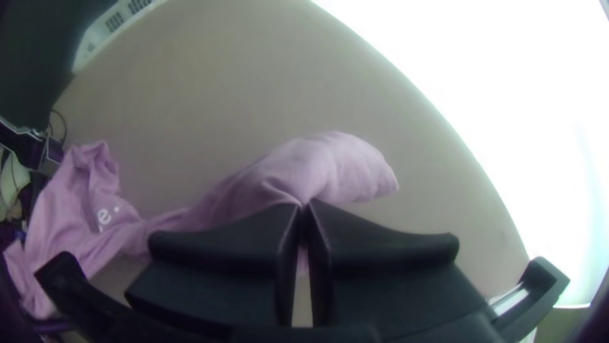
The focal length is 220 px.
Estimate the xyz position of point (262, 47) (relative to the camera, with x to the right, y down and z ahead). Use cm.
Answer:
(-7.0, -15.9, 32.5)

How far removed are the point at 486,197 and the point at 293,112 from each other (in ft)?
1.066

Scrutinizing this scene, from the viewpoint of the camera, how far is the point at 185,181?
9.80 inches

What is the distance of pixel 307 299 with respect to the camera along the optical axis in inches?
8.04

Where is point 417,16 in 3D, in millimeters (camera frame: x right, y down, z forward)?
(232, -268, 351)

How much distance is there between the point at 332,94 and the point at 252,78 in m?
0.119

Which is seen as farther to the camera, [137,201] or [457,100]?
[457,100]

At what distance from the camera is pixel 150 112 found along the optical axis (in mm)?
284

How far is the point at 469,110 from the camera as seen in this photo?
295 millimetres

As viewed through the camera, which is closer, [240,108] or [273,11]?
[240,108]

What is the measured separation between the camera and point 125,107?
0.946 feet

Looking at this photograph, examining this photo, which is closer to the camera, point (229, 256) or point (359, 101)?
point (229, 256)

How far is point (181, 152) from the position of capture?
0.861 feet

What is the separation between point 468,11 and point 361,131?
320mm

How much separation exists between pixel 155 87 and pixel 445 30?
1.796ft

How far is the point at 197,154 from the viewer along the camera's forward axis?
262 millimetres

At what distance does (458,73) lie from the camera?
1.068 feet
